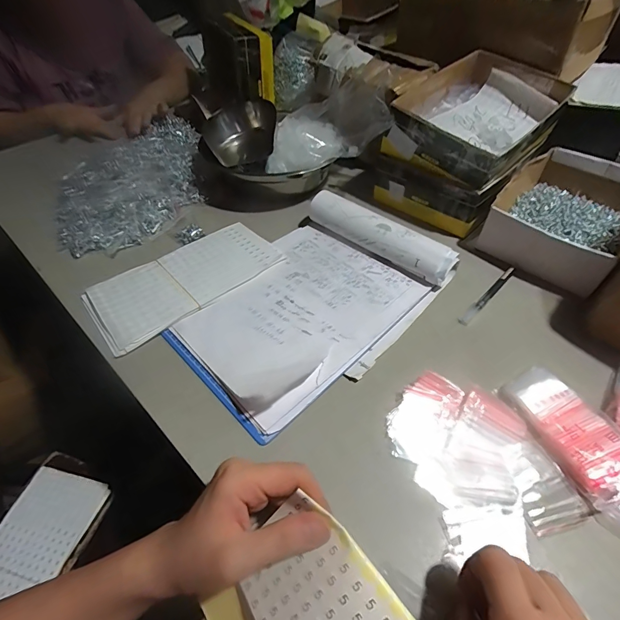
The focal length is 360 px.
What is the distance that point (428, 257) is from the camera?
0.453m

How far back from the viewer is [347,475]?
32.6cm

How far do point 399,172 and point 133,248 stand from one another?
0.426 meters

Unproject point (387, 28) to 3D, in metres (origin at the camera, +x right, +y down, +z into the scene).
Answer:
(0.183, -0.666, 0.852)

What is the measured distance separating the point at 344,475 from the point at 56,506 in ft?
1.694

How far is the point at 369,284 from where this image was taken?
18.38 inches

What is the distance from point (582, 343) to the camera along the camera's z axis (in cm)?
41.9

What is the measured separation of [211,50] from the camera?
86.5 centimetres

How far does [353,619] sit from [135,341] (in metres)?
0.336

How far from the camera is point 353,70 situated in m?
0.621

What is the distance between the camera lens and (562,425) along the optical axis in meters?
0.330

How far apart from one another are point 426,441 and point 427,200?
37.3 cm

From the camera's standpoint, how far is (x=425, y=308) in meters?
0.447

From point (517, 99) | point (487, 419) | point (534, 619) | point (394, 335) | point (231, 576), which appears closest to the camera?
point (534, 619)

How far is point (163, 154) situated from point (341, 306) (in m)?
0.473

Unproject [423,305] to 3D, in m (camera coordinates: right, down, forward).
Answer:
(0.141, -0.006, 0.448)

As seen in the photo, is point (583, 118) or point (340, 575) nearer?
point (340, 575)

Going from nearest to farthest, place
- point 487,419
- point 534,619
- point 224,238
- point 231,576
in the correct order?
point 534,619 → point 231,576 → point 487,419 → point 224,238

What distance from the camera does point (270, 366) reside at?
38.7 cm

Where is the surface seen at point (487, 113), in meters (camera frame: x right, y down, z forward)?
(0.302, -0.335, 0.614)

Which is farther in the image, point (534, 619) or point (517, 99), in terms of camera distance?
point (517, 99)

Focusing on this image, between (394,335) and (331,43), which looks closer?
(394,335)

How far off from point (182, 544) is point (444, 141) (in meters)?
0.537
